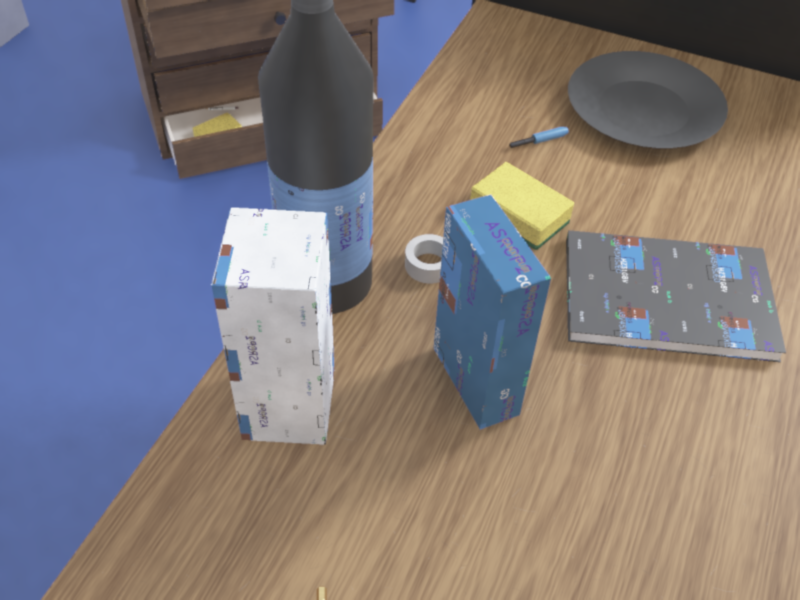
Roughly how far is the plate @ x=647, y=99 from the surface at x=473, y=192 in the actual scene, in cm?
28.8 centimeters

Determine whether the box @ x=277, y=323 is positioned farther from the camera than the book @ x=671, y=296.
no

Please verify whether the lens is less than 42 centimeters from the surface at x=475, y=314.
no

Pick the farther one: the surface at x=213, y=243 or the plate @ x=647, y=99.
the surface at x=213, y=243

